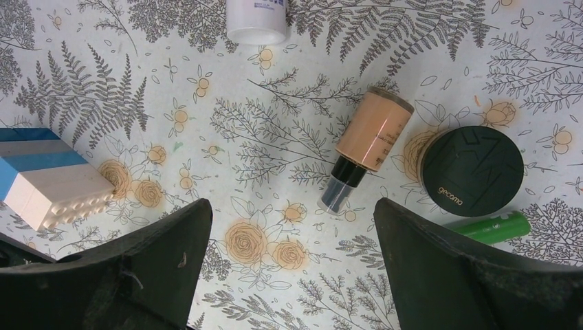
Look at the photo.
The distance separating the round black compact from the fingertips is 13.0cm.
